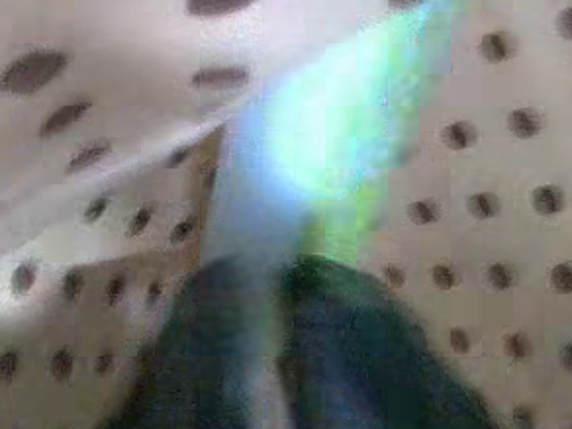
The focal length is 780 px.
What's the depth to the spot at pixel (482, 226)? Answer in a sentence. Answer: The z-distance from the camera to the spot at pixel (482, 226) is 5.0 inches.
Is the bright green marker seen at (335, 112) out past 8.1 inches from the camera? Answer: no
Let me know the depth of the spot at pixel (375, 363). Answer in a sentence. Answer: The estimated depth of the spot at pixel (375, 363) from the camera is 2.9 inches.
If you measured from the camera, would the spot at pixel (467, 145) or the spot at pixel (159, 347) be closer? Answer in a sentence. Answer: Between the spot at pixel (467, 145) and the spot at pixel (159, 347), the one that comes first in depth is the spot at pixel (159, 347).
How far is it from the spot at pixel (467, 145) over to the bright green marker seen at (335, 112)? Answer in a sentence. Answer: The real-world distance between the spot at pixel (467, 145) and the bright green marker seen at (335, 112) is approximately 1.8 inches.
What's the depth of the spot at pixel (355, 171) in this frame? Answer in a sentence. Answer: In this image, the depth of the spot at pixel (355, 171) is roughly 3.7 inches.
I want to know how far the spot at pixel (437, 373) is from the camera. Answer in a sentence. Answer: The depth at the spot at pixel (437, 373) is 3.0 inches.
